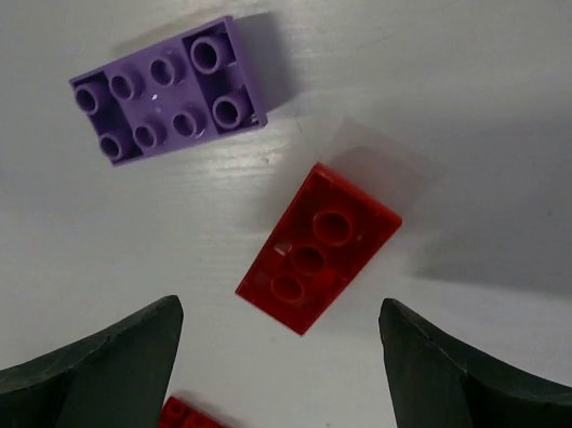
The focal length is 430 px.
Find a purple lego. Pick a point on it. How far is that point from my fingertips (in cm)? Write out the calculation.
Where the fingertips would meet: at (278, 307), depth ≈ 14.9 cm
Purple lego: at (168, 89), depth ≈ 13.1 cm
Forward = object depth - fingertip depth = 13.1 - 14.9 = -1.8 cm
Right of the fingertips ≈ -3.4 cm
Down from the fingertips ≈ -7.0 cm
Distance = √(forward² + right² + down²) = √((-1.8)² + (-3.4)² + (-7.0)²) = 8.0 cm
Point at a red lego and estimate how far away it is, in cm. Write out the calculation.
Position in the image: (318, 246)
Edges: (276, 226), (354, 278)
Size in pixels = √((354 - 276)² + (278 - 226)²) = 94 px
True size ≈ 3.2 cm
Depth = focal length × true size / size in pixels = 430 × 3.2 / 94 = 14.6 cm
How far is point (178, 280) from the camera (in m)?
0.201
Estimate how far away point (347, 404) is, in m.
0.213
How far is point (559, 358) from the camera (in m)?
0.160
